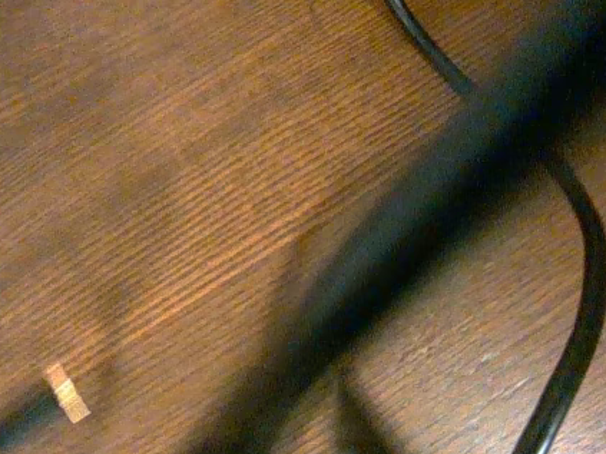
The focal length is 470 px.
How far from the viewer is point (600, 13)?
186 millimetres

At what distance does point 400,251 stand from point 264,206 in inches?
2.14

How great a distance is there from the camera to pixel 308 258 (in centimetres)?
17.7

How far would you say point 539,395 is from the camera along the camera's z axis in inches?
6.78

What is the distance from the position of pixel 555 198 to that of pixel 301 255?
99 mm

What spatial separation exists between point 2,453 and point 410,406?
0.152 metres

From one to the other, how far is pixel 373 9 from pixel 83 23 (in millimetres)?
117

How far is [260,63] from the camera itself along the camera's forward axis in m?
0.183

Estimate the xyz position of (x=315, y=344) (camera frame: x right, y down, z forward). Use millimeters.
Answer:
(5, 44, 174)

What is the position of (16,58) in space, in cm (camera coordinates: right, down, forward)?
(-11.6, -6.8, 18.3)

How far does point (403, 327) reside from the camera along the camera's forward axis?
0.174 metres

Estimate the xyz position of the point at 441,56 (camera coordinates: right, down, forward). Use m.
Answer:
(0.055, -0.068, 0.184)

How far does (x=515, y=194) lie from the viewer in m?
0.178

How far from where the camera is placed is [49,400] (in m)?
0.172

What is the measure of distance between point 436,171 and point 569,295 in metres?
0.068

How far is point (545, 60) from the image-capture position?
0.183 meters

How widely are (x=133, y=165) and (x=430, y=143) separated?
116 millimetres

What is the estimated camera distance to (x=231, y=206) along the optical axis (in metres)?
0.179
